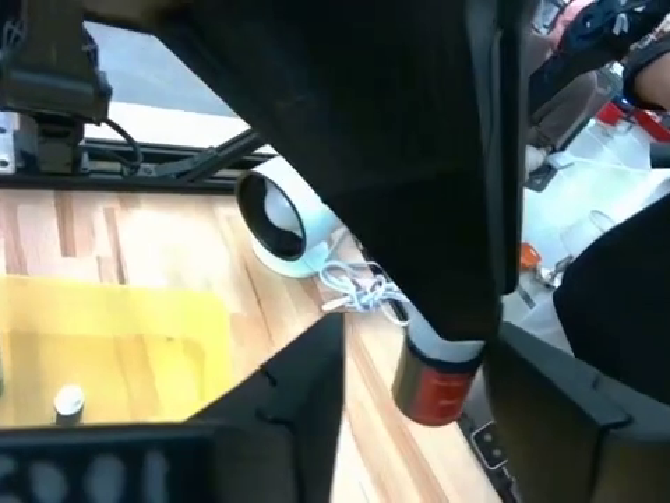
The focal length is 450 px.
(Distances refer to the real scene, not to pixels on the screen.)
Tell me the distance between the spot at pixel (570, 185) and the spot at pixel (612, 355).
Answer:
Just about 2.878 m.
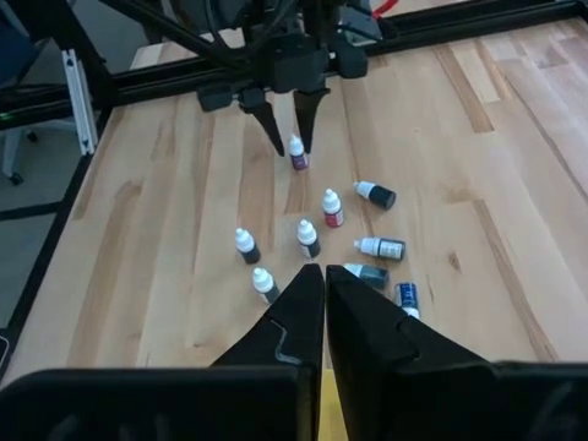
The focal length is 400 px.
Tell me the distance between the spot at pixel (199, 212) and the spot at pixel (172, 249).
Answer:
Just about 0.055 m.
